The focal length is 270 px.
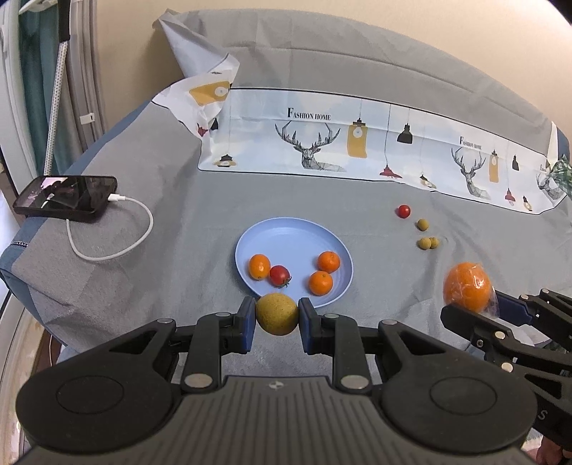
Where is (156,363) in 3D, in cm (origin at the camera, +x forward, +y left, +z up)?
(6.6, 3.6, -3.7)

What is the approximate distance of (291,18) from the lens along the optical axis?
0.545m

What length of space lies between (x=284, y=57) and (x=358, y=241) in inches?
20.75

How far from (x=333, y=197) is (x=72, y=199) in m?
0.520

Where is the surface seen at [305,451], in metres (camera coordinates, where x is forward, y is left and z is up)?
(0.038, -0.005, -0.040)

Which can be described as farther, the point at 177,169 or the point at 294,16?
the point at 294,16

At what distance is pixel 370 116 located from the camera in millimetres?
702

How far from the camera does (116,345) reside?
0.231 feet

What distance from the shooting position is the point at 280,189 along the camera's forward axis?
60.7 cm

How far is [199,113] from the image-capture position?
0.586 m

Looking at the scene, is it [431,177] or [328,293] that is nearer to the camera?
[328,293]

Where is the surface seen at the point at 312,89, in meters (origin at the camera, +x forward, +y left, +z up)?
(0.659, -0.095, 0.418)

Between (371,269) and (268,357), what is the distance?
0.250m

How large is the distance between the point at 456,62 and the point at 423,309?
32.18 inches

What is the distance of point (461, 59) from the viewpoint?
0.612 metres

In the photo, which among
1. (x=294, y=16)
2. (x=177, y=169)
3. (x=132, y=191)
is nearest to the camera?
(x=132, y=191)

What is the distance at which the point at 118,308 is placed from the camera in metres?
0.245

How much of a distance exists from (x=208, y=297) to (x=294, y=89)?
592 millimetres

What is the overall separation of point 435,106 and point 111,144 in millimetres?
883

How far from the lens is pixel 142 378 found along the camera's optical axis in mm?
56

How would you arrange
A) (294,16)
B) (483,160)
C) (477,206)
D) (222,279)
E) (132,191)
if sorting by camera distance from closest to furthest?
(132,191) < (222,279) < (294,16) < (477,206) < (483,160)

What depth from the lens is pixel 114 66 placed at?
689 mm
